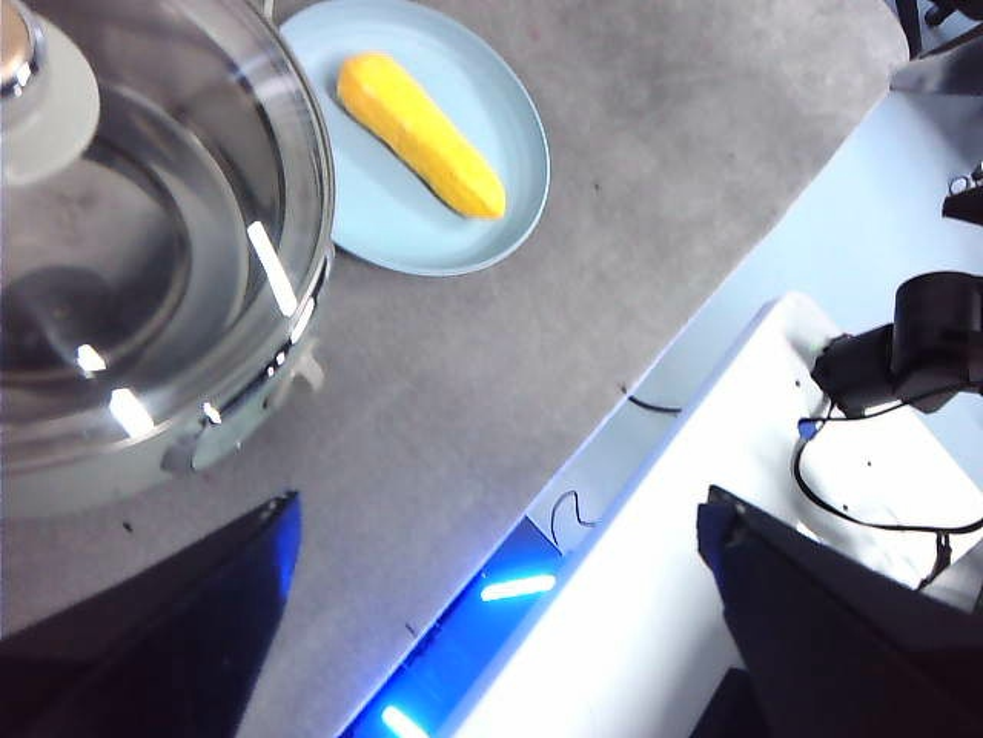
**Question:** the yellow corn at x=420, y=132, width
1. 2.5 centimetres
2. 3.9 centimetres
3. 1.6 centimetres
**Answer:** 2

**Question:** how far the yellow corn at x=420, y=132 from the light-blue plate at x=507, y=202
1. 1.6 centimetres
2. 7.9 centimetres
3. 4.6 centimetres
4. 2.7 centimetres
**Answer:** 2

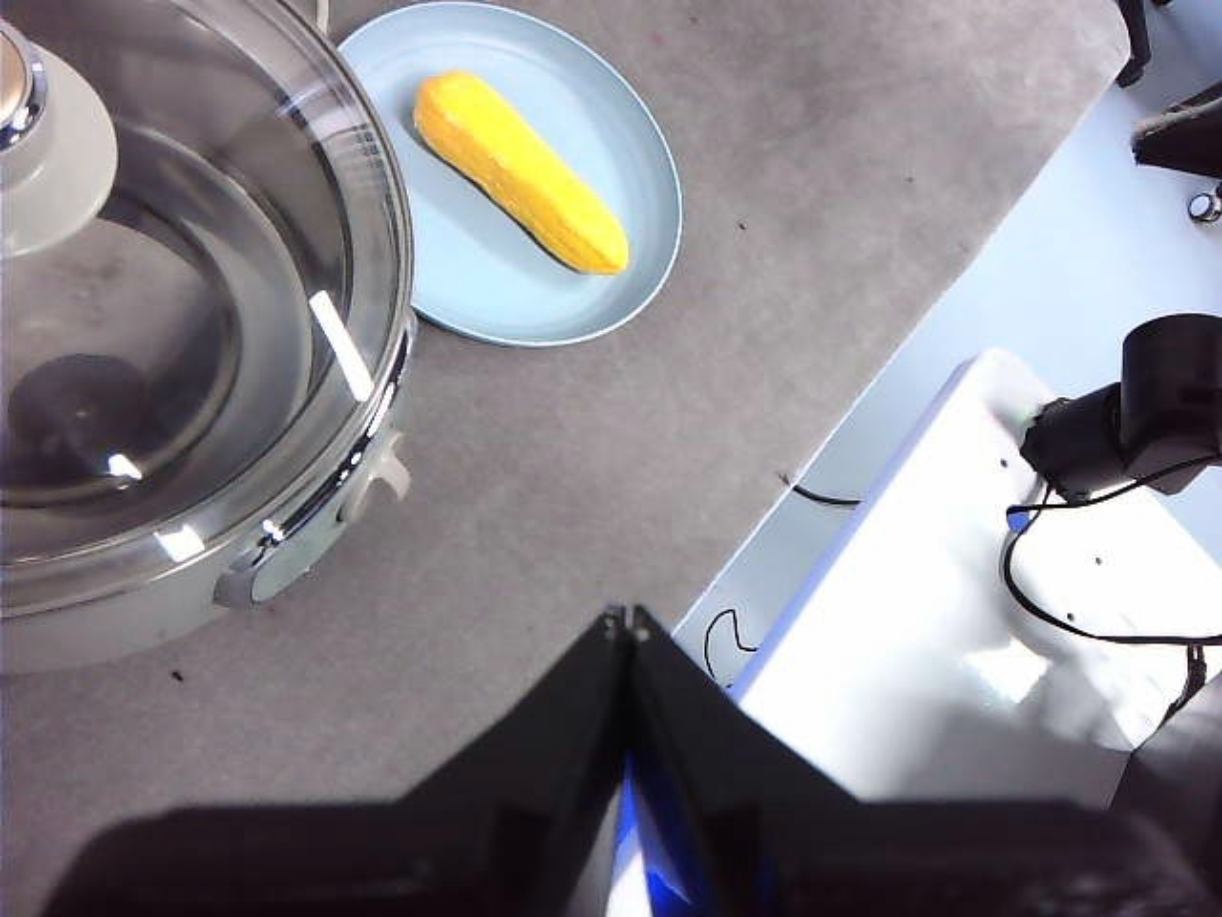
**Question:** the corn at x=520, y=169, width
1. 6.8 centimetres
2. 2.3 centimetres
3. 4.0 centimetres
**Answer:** 3

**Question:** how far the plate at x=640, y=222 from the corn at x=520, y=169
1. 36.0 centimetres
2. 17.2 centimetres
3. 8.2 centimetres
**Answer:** 3

